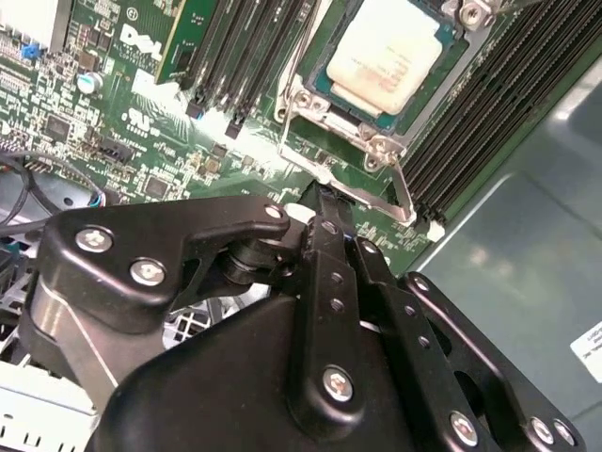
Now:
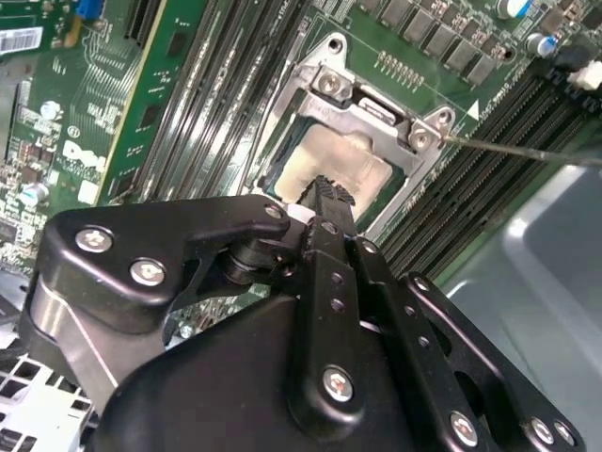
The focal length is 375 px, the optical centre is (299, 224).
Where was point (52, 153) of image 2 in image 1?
[109, 38]
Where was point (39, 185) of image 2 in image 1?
[95, 74]
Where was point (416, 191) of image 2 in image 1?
[461, 78]
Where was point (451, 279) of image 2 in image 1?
[495, 173]
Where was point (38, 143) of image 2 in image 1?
[96, 27]
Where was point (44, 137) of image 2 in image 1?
[103, 21]
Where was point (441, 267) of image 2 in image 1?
[485, 160]
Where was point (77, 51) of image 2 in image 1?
out of view
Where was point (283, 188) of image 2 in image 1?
[335, 69]
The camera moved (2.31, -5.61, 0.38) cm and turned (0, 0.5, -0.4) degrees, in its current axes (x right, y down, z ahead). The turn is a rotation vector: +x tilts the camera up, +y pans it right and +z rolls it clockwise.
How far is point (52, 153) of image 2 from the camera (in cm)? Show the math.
Same point in image 1: (109, 38)
Lens distortion: small
With the camera's turn undone = (109, 38) rotated by (0, -0.5, 0.4) degrees = (106, 36)
Disparity in y = 36 − 153 = -117 px
Pixels from centre = 36 − 224 = -188 px
Depth = (focal length × move down − pixels from centre × move ahead) / disparity = (375 × (-5.61) − (-188) × 0.38) / (-117) = (-2103.75 − (-71.44)) / (-117) = -2032.31 / (-117) = 17.4 cm
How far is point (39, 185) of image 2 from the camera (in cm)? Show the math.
Same point in image 1: (95, 74)
Lens distortion: small
With the camera's turn undone = (95, 74) rotated by (0, -0.5, 0.4) degrees = (92, 72)
Disparity in y = 72 − 185 = -113 px
Pixels from centre = 72 − 224 = -152 px
Depth = (focal length × move down − pixels from centre × move ahead) / disparity = (375 × (-5.61) − (-152) × 0.38) / (-113) = (-2103.75 − (-57.76)) / (-113) = -2045.99 / (-113) = 18.1 cm
